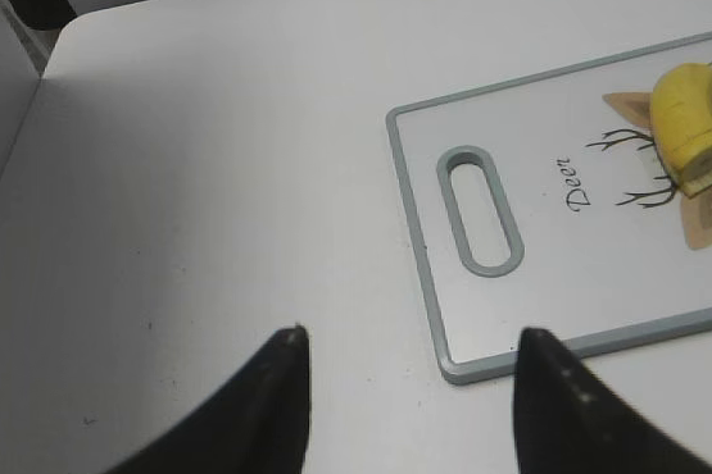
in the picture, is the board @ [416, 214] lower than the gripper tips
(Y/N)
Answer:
N
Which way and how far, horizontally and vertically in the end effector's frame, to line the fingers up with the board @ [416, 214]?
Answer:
0.3 in to the right / 3.0 in down
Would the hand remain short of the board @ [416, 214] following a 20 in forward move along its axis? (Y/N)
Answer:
N
